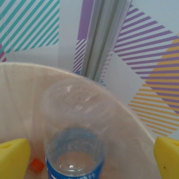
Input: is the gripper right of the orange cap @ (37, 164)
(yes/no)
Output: Yes.
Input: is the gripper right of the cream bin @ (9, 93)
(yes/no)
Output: Yes.
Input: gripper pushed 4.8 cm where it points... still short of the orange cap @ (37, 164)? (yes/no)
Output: Yes.
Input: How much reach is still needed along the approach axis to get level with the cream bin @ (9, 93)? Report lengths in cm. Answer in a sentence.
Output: In the pointing direction, the distance still to close between the jaws and the cream bin @ (9, 93) is 7.8 cm.
